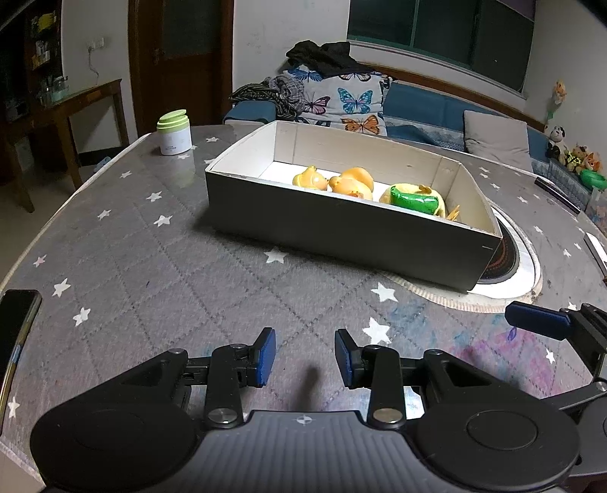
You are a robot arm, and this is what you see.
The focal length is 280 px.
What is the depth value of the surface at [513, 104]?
Roughly 1.904 m from the viewpoint.
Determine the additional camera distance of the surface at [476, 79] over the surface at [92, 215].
Close to 1.507 m.
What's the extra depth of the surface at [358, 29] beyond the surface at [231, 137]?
Depth difference is 1.264 m.
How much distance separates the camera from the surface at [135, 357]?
The camera is 0.176 m from the surface at [135, 357].
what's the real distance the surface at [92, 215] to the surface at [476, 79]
approx 2.903 m
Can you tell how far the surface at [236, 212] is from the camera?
0.256 m or so.
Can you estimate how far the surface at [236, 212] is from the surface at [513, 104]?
Close to 3.136 m.
